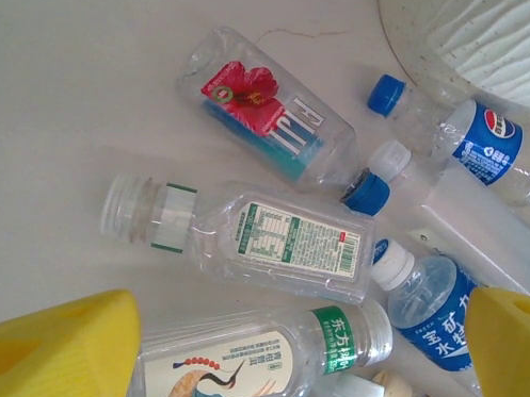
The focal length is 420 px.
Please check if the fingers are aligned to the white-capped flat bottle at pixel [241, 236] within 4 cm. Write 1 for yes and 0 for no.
0
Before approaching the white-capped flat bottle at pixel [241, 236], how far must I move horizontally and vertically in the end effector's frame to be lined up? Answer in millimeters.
33 mm to the left, then 73 mm down
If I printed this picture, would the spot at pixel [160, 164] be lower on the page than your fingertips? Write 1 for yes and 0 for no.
0
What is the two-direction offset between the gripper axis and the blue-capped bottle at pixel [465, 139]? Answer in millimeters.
122 mm to the right, then 51 mm down
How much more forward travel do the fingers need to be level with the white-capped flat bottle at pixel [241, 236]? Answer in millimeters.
around 125 mm
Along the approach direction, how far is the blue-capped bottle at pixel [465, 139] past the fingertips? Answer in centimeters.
around 21.4 cm
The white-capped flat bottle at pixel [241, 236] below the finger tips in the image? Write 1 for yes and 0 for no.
0
